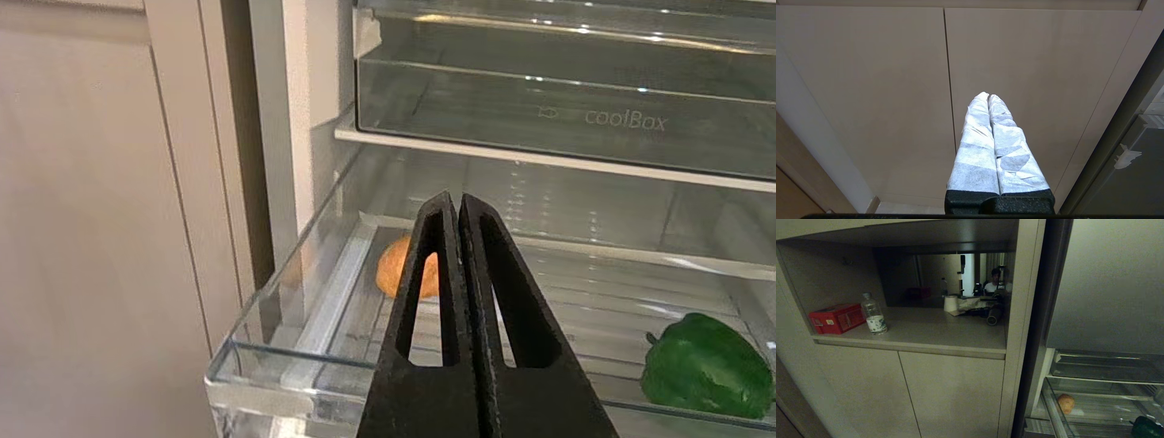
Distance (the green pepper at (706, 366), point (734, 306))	18 cm
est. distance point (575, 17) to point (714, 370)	28 cm
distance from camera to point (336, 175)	51 cm
